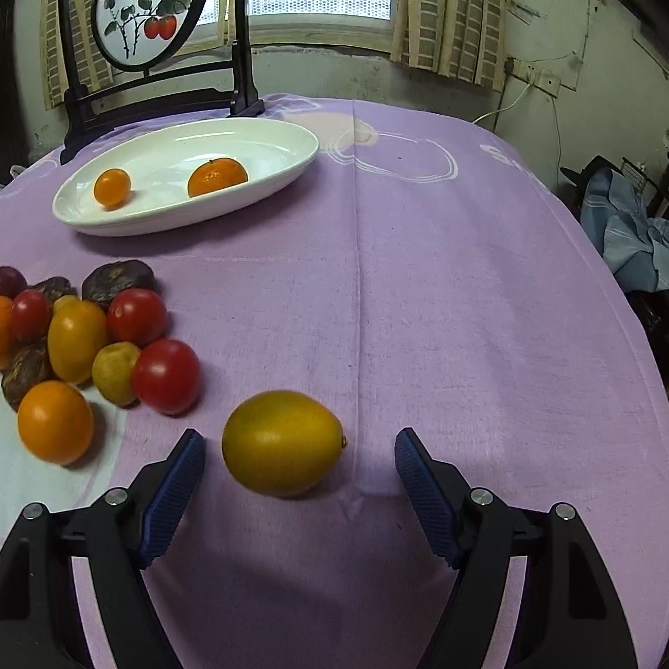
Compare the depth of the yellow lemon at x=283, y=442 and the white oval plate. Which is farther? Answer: The white oval plate.
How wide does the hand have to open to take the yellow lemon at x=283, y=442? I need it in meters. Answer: 0.037 meters.
